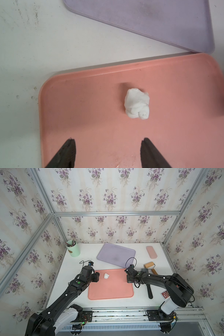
How much reach is still needed along the approach axis to get level with the dough at pixel column 137, row 105? Use millimeters. No need to be exact. Leave out the unit. 97
The dough at pixel column 137, row 105, left or right of the fingertips, and how much? Use millimeters. No need to be exact. right: 46
